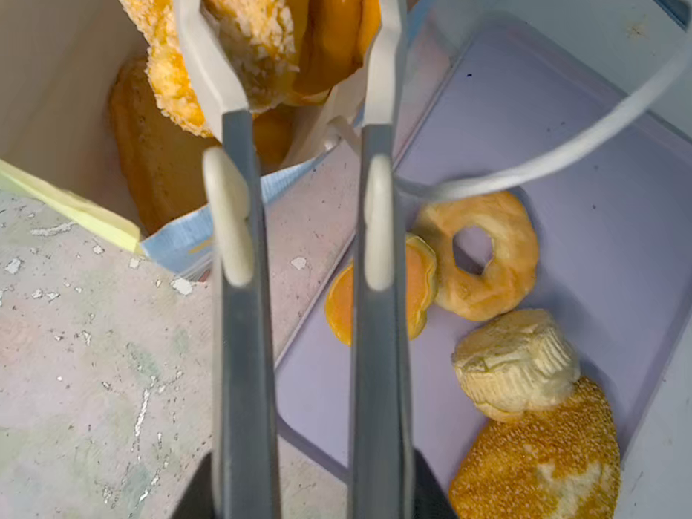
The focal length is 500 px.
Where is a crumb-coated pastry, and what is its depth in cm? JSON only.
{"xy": [533, 491], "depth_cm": 34.0}
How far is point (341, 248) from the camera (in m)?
0.409
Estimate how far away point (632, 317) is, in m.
0.425
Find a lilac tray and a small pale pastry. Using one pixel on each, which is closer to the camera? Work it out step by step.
Lilac tray: at (632, 216), depth ≈ 43.5 cm
Small pale pastry: at (518, 364), depth ≈ 33.5 cm
Comparison: 33.5 < 43.5
Closer to the camera: small pale pastry
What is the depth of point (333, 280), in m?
0.380
